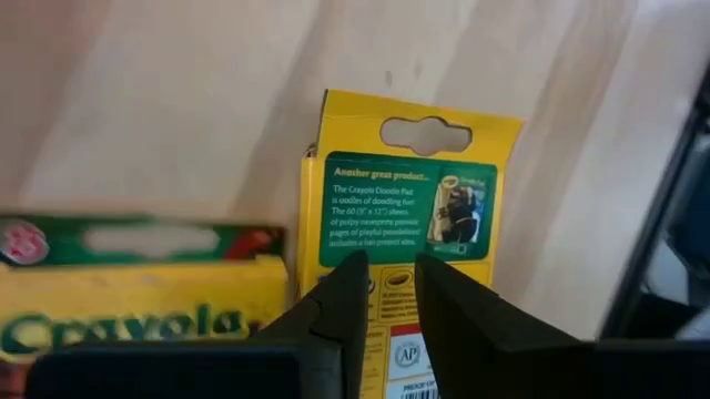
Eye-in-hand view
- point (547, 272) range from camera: 15.0 centimeters
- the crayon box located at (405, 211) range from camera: 10.4 centimeters
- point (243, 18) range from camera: 8.9 centimeters
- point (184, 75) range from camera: 8.7 centimeters
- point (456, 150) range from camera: 11.2 centimeters
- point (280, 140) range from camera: 9.8 centimeters
